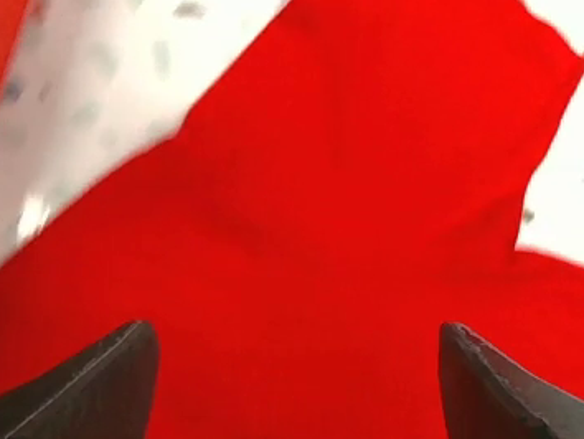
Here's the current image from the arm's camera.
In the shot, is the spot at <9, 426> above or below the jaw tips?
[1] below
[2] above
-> [1]
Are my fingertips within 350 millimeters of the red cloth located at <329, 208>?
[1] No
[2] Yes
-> [2]
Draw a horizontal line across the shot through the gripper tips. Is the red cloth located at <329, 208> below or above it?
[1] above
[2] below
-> [1]
